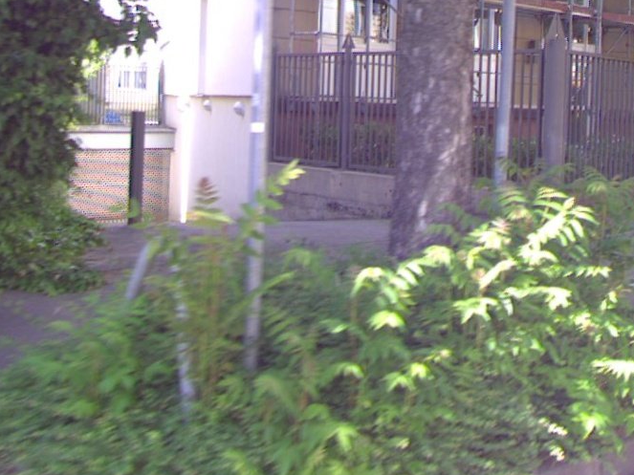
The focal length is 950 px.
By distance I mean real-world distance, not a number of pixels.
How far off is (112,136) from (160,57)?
3159 millimetres

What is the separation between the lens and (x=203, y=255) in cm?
810

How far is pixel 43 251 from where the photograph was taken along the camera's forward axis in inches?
277

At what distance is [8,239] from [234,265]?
1887 mm

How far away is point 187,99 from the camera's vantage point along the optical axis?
26.7m

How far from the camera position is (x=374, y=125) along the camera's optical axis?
47.6ft

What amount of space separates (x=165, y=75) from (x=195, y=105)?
5335mm

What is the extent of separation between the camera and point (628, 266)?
333 inches

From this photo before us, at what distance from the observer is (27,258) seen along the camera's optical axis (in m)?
6.92

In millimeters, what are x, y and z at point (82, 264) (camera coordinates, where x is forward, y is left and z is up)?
(7041, 1696, -174)

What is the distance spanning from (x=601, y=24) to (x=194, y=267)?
15.5 meters

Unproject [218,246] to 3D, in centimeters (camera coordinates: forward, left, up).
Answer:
(861, 87, -6)

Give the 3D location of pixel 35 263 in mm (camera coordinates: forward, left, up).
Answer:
(6816, 1968, -157)

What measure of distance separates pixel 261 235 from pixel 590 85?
16419 millimetres

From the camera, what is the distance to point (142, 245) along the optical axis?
28.3 feet

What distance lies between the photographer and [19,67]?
6.10 metres

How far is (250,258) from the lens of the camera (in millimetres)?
7977
